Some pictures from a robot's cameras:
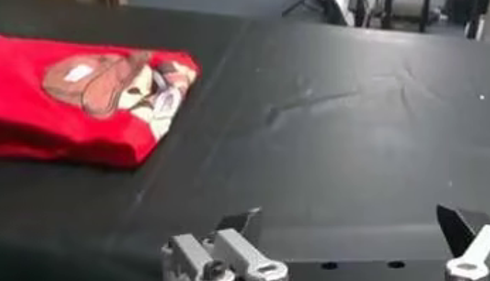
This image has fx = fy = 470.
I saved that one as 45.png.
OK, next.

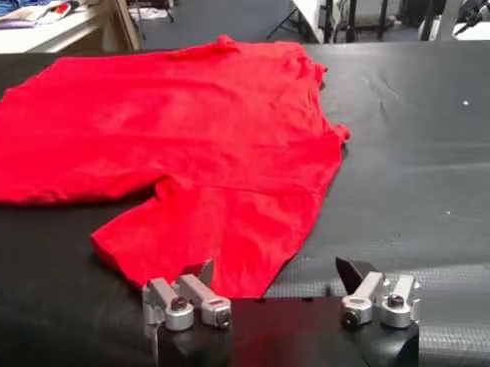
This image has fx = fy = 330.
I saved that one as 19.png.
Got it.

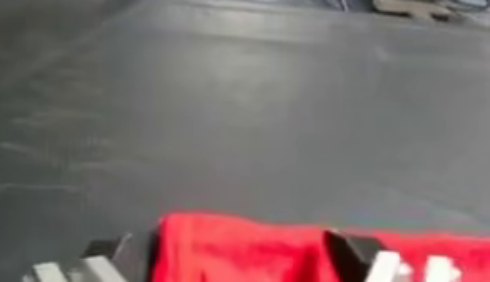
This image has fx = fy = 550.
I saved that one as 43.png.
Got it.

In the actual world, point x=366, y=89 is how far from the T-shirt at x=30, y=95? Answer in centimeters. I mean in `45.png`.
The vector from point x=366, y=89 to the T-shirt at x=30, y=95 has a length of 36.9 centimeters.
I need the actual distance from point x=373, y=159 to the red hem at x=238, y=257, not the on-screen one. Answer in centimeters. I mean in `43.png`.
The distance separating point x=373, y=159 and the red hem at x=238, y=257 is roughly 9.2 centimeters.
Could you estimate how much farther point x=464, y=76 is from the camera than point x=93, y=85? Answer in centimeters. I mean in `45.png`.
Compared with point x=93, y=85, point x=464, y=76 is farther from the lens by 13.5 centimeters.
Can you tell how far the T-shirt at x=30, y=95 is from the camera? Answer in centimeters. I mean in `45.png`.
The estimated depth of the T-shirt at x=30, y=95 from the camera is 46.0 centimeters.
